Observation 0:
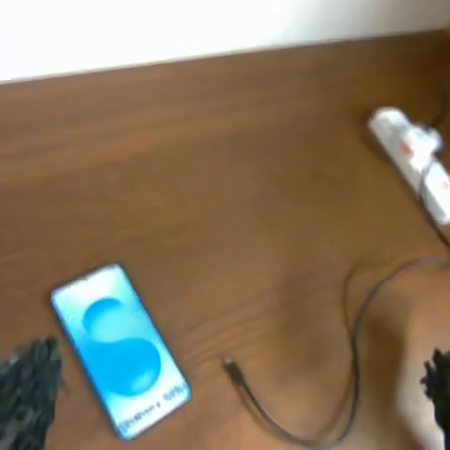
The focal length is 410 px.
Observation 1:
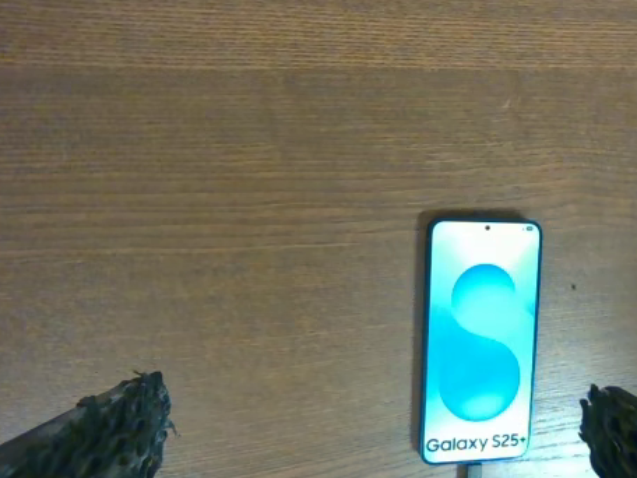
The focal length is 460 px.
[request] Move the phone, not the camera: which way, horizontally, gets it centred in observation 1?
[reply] left
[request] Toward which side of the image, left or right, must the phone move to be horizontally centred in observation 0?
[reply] right
